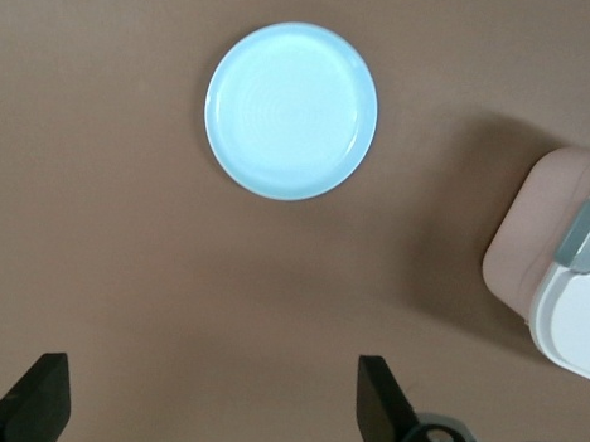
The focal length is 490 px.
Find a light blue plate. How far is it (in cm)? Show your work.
Pixel: (291, 98)
Opposite edges: (252, 33), (330, 189)
Span in pixels = sqrt((330 - 252)^2 + (189 - 33)^2) = 174 px
Real span: about 18.7 cm
Depth = focal length * real span / span in pixels = 490 * 18.7 / 174 = 52.7 cm
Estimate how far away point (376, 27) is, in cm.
52.9
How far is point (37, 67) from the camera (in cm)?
50.6
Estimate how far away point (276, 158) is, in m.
0.54
